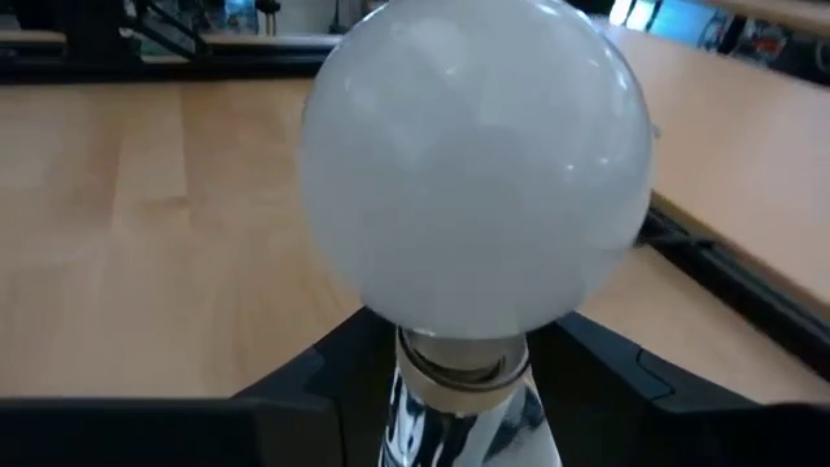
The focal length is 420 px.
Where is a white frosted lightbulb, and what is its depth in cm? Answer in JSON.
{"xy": [474, 169], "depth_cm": 5.7}
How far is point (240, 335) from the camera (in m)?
0.203
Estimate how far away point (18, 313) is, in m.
0.197
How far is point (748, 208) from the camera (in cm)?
36.6
